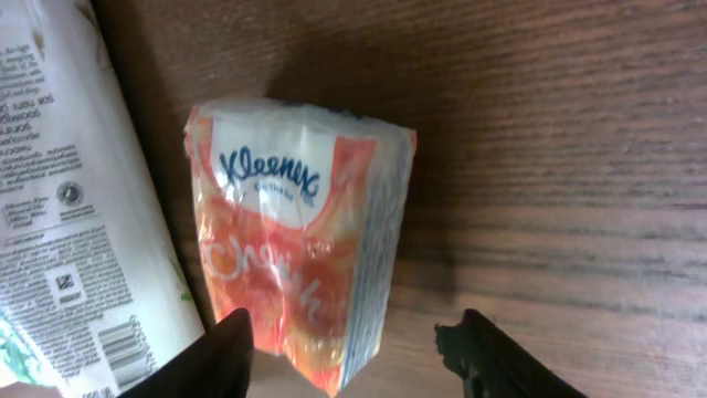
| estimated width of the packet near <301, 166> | 6 cm |
